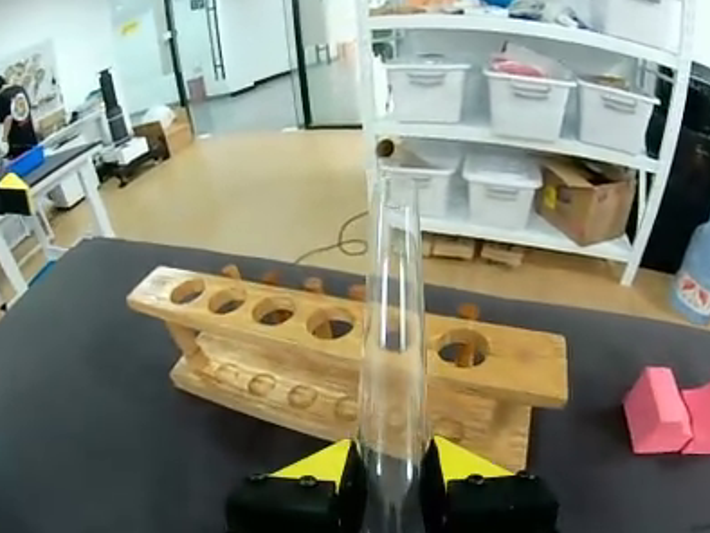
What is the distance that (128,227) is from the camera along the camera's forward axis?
2380 millimetres

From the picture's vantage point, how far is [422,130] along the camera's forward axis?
1325 millimetres

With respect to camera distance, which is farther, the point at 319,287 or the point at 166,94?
the point at 166,94

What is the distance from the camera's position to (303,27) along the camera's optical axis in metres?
2.922

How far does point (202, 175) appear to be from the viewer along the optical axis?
2.882m

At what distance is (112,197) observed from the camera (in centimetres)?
295.4

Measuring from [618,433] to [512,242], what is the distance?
1.363 metres

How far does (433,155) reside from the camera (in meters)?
1.541

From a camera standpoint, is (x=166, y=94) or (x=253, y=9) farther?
(x=166, y=94)

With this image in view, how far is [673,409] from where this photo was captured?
5.83 inches

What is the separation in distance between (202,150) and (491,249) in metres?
3.020

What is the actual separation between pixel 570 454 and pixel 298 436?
16.5 cm

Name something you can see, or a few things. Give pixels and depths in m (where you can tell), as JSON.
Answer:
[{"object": "wooden rack", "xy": [240, 355], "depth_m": 0.251}, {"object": "test tube", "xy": [388, 335]}]

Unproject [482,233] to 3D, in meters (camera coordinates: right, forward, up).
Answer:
(0.503, 1.465, 0.140)

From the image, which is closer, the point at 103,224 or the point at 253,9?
the point at 103,224

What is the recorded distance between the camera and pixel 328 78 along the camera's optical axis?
3.219 m

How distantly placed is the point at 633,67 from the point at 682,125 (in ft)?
1.160

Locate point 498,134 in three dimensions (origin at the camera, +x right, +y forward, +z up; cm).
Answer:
(48.0, 120.2, 47.1)
